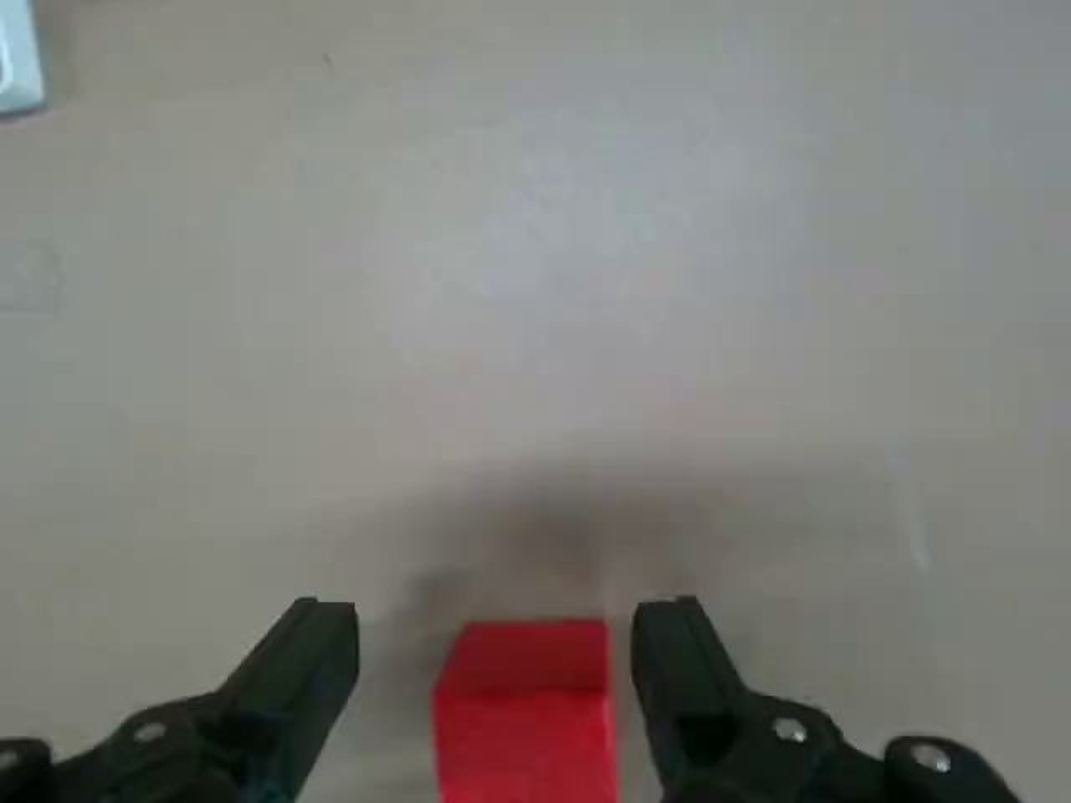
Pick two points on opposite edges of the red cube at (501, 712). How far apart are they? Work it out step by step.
Physical size ≈ 4.9 cm
Edge pixels: (430, 714), (613, 710)
Apparent size = √((613 − 430)² + (714 − 710)²) = 183 px
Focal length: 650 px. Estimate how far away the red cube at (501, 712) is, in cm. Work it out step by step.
Distance from the camera = focal length × physical size / apparent size = 650 × 4.9 / 183 = 17.4 cm
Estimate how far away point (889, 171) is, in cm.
20.2
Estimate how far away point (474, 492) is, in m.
0.219
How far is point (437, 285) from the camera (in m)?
0.215
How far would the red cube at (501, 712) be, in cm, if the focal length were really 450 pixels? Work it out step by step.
Distance from the camera = focal length × physical size / apparent size = 450 × 4.9 / 183 = 12.0 cm
